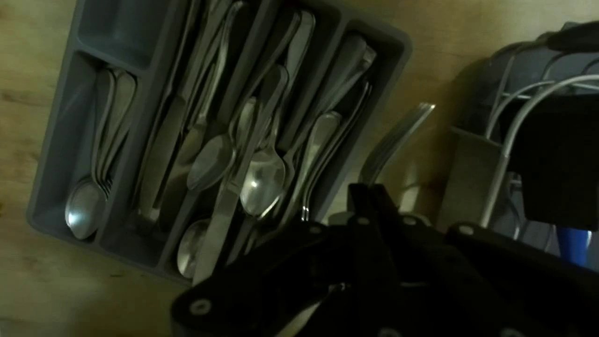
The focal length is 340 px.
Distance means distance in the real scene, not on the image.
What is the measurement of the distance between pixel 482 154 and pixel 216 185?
24.3 centimetres

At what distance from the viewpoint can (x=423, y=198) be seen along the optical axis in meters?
0.36

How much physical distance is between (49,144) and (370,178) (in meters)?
0.29

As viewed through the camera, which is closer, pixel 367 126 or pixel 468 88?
pixel 367 126

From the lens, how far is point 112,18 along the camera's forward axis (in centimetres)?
30.2

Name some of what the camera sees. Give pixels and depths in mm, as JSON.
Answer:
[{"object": "grey cutlery tray", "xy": [406, 46], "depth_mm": 274}, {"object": "dish rack", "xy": [472, 173], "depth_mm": 294}]

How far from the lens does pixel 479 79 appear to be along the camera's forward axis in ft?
1.02

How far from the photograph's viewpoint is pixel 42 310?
1.335 feet

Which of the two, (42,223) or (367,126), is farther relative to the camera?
(42,223)

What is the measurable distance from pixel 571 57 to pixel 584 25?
0.10 metres

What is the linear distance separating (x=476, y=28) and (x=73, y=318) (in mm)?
535

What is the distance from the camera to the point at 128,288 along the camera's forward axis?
397 millimetres

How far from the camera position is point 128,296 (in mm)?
401

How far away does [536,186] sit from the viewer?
0.25 m

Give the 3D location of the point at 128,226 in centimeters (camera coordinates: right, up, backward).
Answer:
(-18.1, -5.9, -35.9)

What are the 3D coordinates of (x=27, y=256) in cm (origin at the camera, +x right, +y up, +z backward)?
(-30.9, -9.7, -38.7)

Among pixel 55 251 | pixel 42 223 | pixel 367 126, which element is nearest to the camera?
pixel 367 126

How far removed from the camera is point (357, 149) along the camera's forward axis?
0.989 ft
